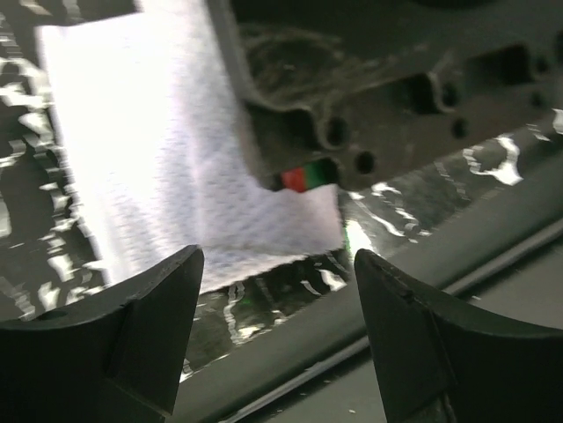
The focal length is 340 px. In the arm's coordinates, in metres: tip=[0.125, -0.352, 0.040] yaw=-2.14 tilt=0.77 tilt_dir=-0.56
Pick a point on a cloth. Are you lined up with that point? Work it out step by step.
Cloth: pixel (147, 112)
Going straight down, the gripper lands at: (279, 246)
Offset right in the picture: about -0.062 m
Offset up in the picture: about 0.065 m
Picture right, in the arm's axes = (cos(yaw), sin(yaw)) = (cos(-2.14), sin(-2.14)) = (-0.539, -0.842)
Picture up, in the arm's axes = (-sin(yaw), cos(yaw)) = (0.842, -0.539)
Move = offset right * picture right + offset up * picture up = -0.062 * (-0.539, -0.842) + 0.065 * (0.842, -0.539) = (0.088, 0.017) m
Target = tip + move = (0.125, -0.352) + (0.088, 0.017) = (0.213, -0.335) m
Distance to move = sqrt(0.088^2 + 0.017^2) = 0.090 m
Lined up (within 0.02 m)? 0.090 >= 0.02, so no
